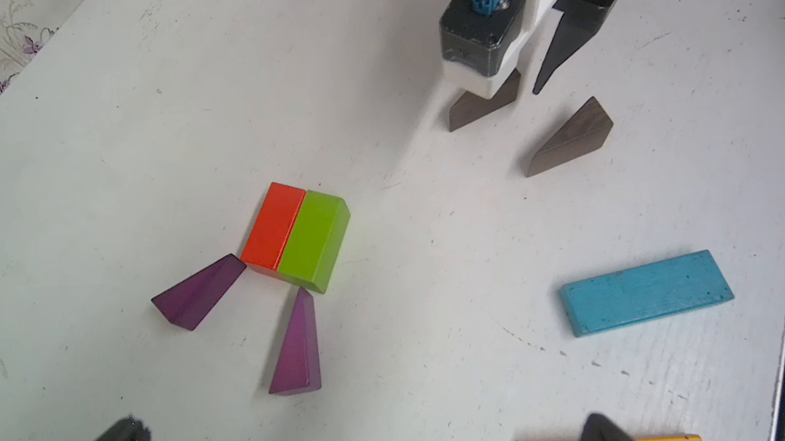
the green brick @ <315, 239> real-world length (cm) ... 6.2
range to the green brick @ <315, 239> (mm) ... 300
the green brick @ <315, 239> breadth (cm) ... 3.5
